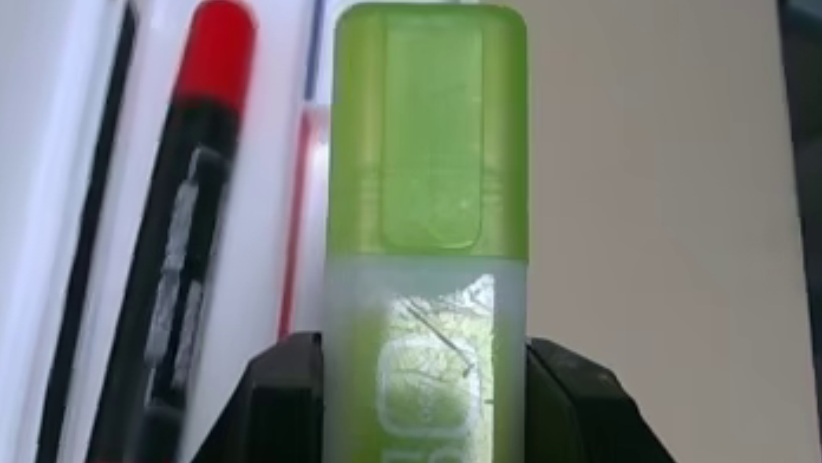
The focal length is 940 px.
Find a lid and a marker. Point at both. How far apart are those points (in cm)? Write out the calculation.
Lid: at (428, 107), depth ≈ 10.5 cm
Marker: at (145, 400), depth ≈ 19.1 cm
Difference in the image plane ≈ 6.4 cm
Depth difference = 19.1 − 10.5 = 8.6 cm
Total distance = √(difference in the image plane² + depth difference²) = √(6.4² + 8.6²) = 10.7 cm
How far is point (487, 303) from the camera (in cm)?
10.4
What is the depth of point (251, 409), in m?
0.096
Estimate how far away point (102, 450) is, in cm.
18.8
